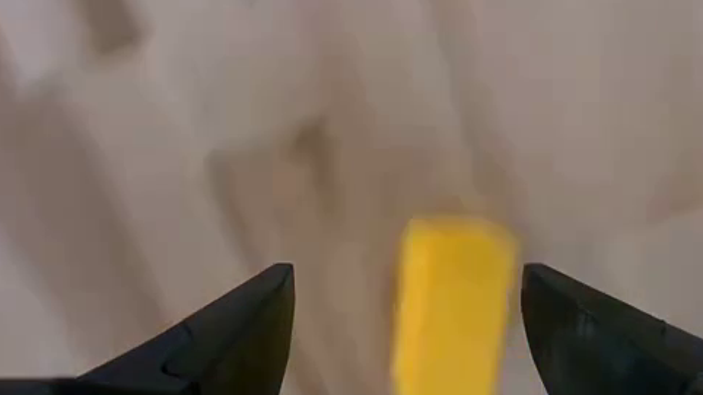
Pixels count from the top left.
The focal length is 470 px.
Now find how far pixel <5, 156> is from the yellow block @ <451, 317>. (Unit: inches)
I get 6.2 in.
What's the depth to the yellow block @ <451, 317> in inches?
Its depth is about 5.6 in.
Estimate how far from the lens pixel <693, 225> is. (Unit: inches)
It's roughly 7.0 in from the lens.
